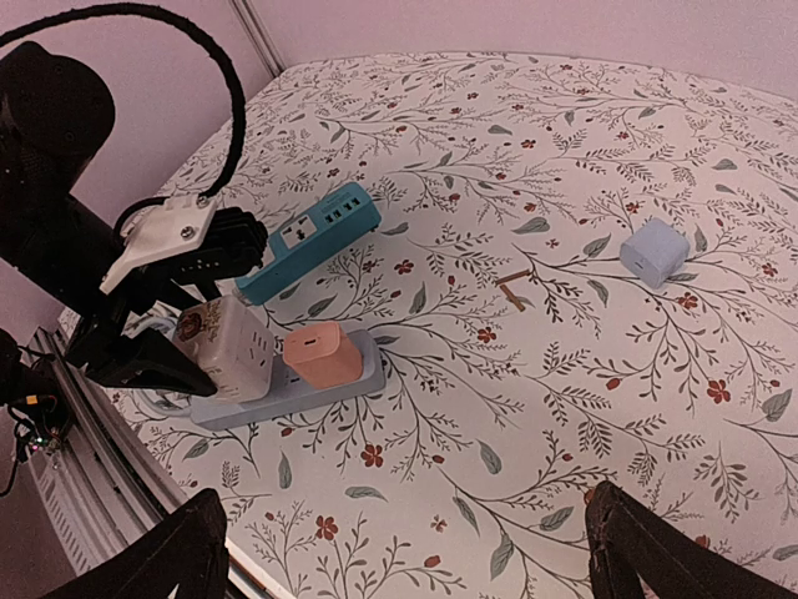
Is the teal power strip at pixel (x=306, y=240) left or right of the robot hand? Left, that's it.
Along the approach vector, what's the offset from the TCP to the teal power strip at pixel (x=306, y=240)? I'd say 32.3 centimeters.
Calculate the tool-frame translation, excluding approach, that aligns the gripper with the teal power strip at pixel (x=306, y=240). You'd move 9.0 centimeters to the left and 3.1 centimeters down.
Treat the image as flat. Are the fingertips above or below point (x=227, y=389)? In the image, the fingertips are below point (x=227, y=389).
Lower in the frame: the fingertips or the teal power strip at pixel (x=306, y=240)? In the frame, the fingertips appear lower than the teal power strip at pixel (x=306, y=240).
